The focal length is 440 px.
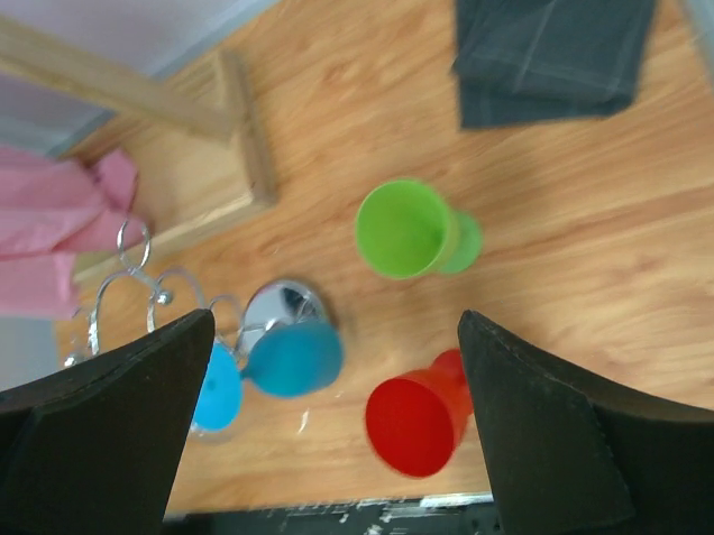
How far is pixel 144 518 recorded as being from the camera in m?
0.100

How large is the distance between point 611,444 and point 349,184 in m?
0.533

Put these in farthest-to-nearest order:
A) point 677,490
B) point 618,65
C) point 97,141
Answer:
1. point 97,141
2. point 618,65
3. point 677,490

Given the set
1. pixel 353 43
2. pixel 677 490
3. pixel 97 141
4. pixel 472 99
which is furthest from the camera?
pixel 97 141

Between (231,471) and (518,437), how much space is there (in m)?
0.668

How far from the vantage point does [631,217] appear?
432 millimetres

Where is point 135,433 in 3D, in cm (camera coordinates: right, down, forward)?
(-4.9, 3.7, 9.6)

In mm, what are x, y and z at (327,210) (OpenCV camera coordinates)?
(-40, -78, 592)

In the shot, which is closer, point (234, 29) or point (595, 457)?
point (595, 457)

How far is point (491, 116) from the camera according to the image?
1.591 ft

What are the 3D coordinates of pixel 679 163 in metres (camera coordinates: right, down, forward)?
(0.309, -0.100, 0.414)

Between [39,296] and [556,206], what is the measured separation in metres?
0.623

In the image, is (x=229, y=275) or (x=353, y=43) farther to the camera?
(x=229, y=275)

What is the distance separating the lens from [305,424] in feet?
1.981

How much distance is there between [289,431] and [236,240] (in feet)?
0.952

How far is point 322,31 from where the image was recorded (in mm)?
596

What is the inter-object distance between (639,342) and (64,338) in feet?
3.202

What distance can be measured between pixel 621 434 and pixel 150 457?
0.323 feet

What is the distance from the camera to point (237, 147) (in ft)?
1.944

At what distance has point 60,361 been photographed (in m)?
0.887

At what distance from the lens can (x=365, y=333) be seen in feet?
1.852

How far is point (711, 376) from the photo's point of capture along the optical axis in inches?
15.88

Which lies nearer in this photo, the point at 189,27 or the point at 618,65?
the point at 618,65
